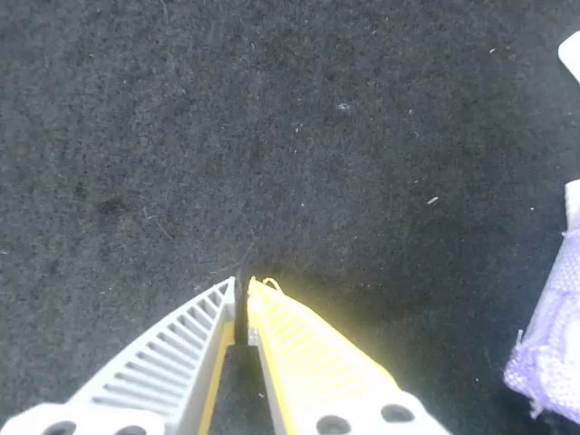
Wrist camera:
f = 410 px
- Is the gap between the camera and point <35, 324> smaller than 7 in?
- yes
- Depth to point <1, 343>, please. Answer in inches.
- Measured from the camera, point <1, 343> is 3.8 in away.
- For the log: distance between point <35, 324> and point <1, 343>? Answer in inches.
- Measured point to point, point <35, 324> and point <1, 343> are 0.3 in apart.
